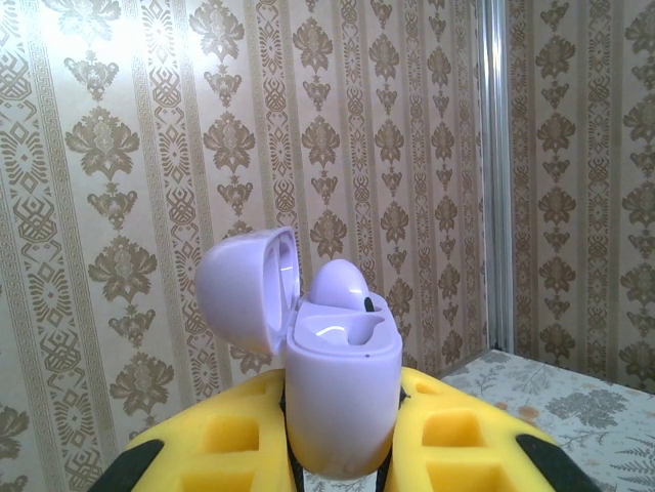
Question: Determine the distance from the surface at <588, 186> to the surface at <566, 410>. Answer in centimeters. Round it.
Answer: 39 centimeters

Question: Is the surface at <588, 186> less than 50 centimeters out from the lens? (Y/N)
Answer: N

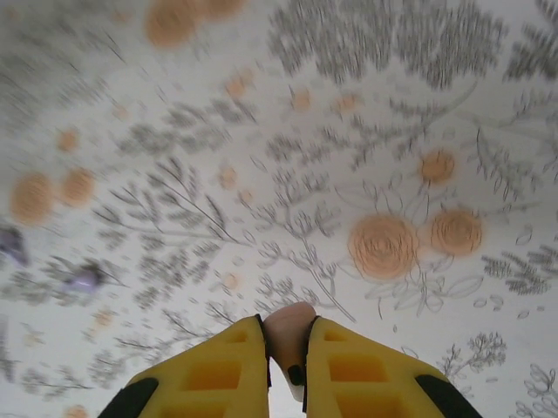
Question: Determine the distance from the surface at <480, 404> to the surface at <417, 198>. Answer in centimeters. Round it.
Answer: 12 centimeters

Question: Is the surface at <79, 219> less than 50 centimeters out from the lens? (Y/N)
Answer: Y

